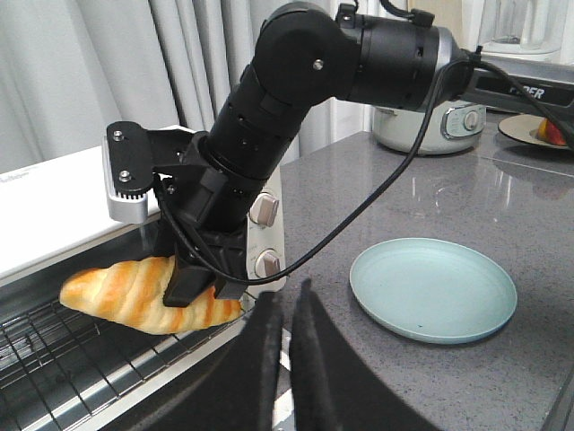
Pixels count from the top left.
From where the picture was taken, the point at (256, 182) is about 12.9 in away.
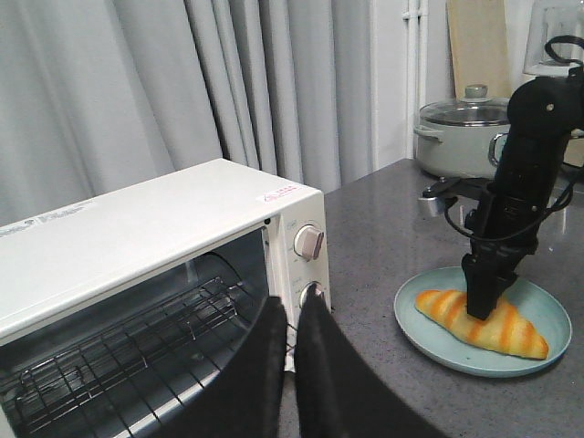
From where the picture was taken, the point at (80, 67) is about 24.4 in away.
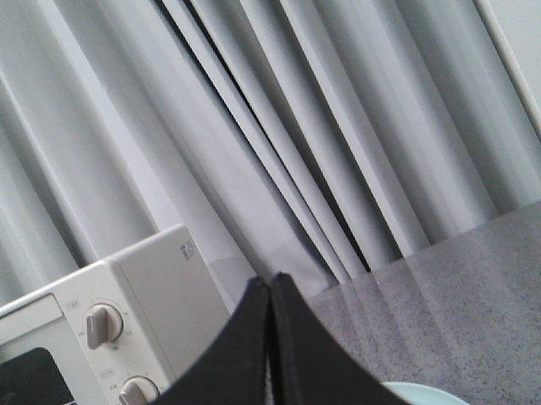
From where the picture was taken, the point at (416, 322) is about 17.1 in away.
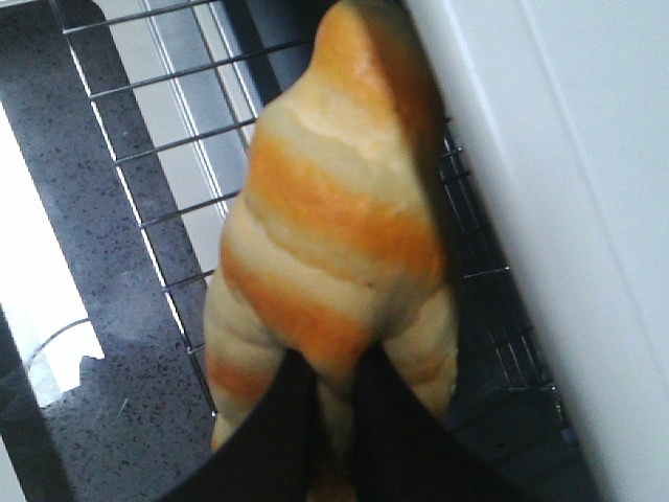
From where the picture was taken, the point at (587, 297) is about 2.9 in away.
